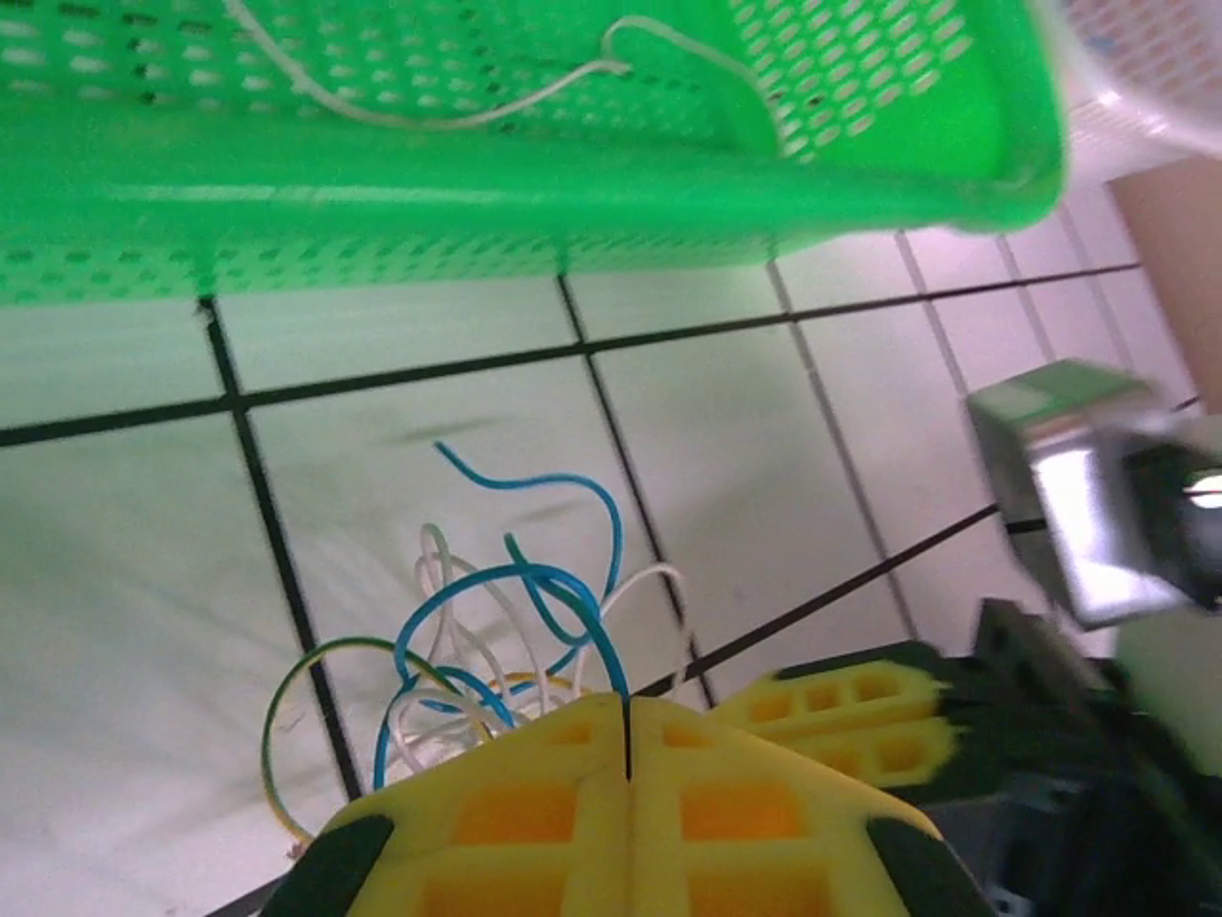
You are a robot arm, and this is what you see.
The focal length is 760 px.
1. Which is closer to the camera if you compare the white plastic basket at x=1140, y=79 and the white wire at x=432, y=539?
Between the white plastic basket at x=1140, y=79 and the white wire at x=432, y=539, the lens is nearest to the white wire.
